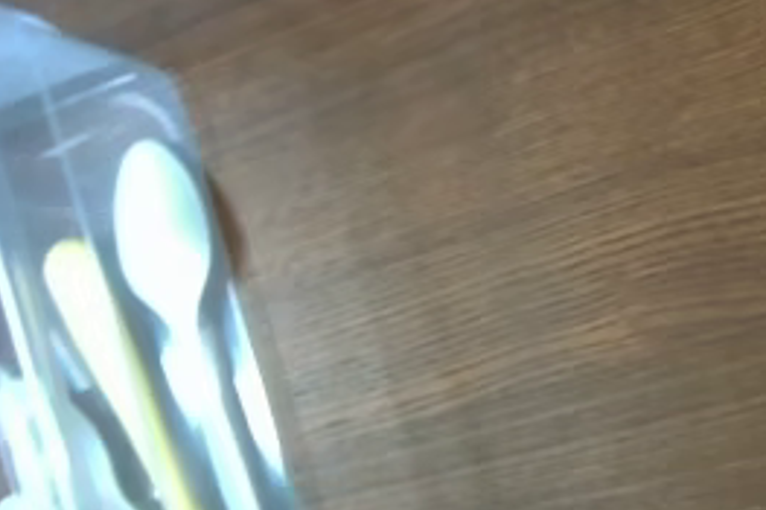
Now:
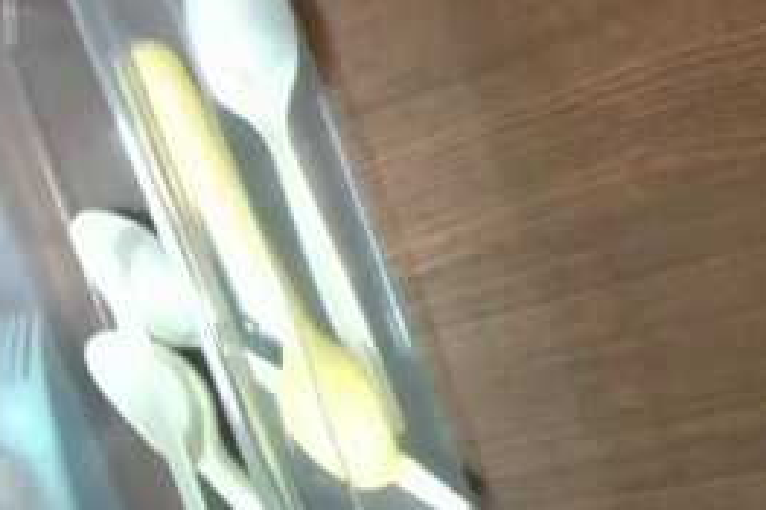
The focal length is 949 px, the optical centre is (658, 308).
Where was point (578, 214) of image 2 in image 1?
[580, 365]
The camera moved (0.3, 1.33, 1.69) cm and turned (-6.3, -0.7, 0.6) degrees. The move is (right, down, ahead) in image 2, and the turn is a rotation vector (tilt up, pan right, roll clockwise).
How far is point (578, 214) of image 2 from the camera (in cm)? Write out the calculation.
Same point in image 1: (580, 365)
Lens distortion: small
Without the rotation = (580, 365) rotated by (6.3, 0.7, -0.6) degrees = (592, 261)
Parallax in y = 261 - 214 = 47 px
Pixels from centre = 261 - 308 = -47 px
Depth = (focal length * move down - pixels from centre * move ahead) / parallax = (949 * 1.33 - (-47) * 1.69) / 47 = (1262.17 - (-79.43)) / 47 = 1341.6 / 47 = 28.5 cm
